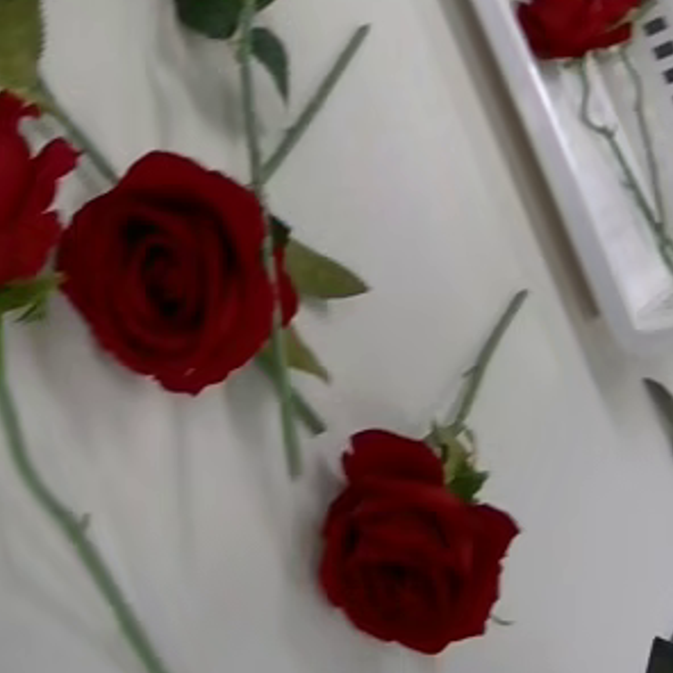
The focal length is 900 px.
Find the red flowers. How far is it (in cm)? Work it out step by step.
Pixel: (178, 267)
Edge pixels: (111, 191), (251, 359)
Size in pixels = √((251 - 111)² + (359 - 191)²) = 219 px
True size ≈ 8.3 cm
Distance from the camera = focal length · true size / size in pixels = 900 · 8.3 / 219 = 34.1 cm
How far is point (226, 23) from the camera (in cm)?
44.2
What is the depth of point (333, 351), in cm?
46.2
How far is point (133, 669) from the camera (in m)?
0.322
